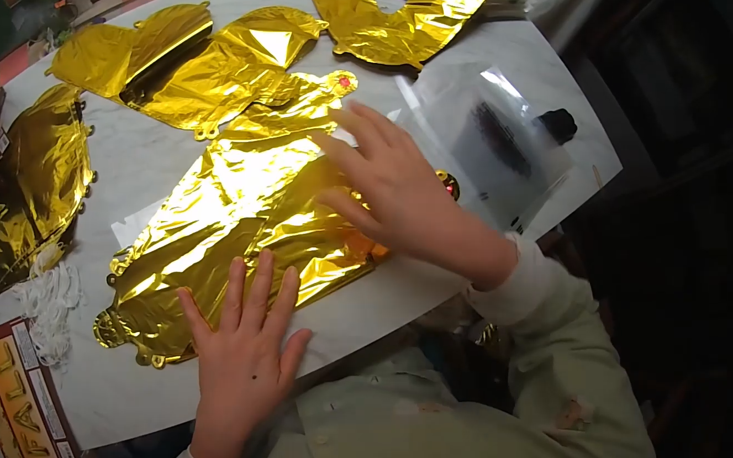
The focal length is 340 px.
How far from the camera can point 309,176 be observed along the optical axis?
0.374m

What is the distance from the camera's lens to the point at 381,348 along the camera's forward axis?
1.750 feet

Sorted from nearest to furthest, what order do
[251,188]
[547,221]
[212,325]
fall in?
[212,325], [251,188], [547,221]

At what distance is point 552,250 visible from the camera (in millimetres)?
901

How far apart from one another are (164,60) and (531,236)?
0.550 meters

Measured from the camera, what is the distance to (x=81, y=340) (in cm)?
26.3

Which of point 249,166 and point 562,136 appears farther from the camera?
point 562,136

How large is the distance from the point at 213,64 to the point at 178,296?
0.297 m

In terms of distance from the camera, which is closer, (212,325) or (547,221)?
(212,325)

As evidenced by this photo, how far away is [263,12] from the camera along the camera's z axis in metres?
0.415

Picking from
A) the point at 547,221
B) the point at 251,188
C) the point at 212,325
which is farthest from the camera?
the point at 547,221

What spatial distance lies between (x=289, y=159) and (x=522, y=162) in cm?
33.5

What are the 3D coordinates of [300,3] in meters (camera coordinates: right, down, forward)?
(-0.086, -0.348, 0.431)

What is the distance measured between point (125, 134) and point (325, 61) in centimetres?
27.7

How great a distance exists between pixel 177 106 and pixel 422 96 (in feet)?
1.060

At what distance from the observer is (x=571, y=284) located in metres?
0.315

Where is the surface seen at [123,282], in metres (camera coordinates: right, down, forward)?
(-0.255, 0.059, 0.291)

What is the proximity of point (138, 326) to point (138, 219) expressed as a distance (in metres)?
0.119

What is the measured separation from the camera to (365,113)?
1.033ft

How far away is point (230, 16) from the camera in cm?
40.1

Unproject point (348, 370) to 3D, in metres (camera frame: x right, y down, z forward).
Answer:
(-0.022, 0.221, 0.501)

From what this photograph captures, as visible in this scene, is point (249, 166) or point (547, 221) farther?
point (547, 221)

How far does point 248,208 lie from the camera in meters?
0.347
